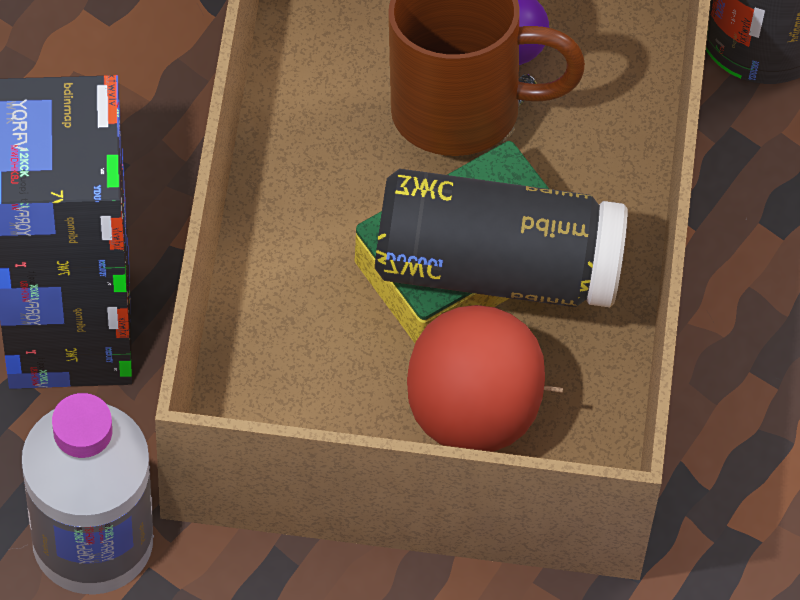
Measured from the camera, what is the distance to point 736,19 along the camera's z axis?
2.09 metres

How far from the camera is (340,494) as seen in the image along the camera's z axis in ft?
6.38

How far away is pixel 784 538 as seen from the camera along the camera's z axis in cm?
200.8

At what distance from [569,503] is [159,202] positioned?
0.32 metres

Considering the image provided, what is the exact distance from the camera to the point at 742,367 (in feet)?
6.75

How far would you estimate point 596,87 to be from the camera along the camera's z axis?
2136 mm

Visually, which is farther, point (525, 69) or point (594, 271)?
point (525, 69)

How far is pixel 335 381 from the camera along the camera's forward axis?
80.33 inches

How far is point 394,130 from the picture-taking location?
2118mm

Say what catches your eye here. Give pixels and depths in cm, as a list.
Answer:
- mug (466, 71): 201.7 cm
- jar (500, 239): 197.7 cm

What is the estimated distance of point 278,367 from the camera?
2043 millimetres

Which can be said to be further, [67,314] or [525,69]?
[525,69]

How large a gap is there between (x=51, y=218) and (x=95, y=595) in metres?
0.23

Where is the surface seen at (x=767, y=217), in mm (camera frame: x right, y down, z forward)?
(208, -47, 2102)

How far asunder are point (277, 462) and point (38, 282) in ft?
0.51

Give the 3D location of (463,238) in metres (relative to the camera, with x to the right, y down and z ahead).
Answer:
(0.034, -0.033, 1.977)

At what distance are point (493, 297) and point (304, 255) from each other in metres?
0.11
